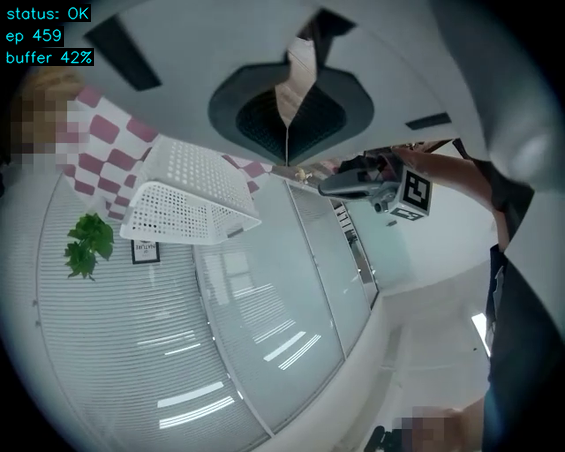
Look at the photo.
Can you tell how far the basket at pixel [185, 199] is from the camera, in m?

About 0.44 m

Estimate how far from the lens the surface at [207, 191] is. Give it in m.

About 0.26 m

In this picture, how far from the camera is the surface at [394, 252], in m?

About 2.40 m

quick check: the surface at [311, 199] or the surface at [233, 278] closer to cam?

The surface at [233, 278]

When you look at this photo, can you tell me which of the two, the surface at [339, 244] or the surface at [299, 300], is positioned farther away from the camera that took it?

The surface at [339, 244]

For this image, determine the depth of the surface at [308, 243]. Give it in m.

About 1.49 m

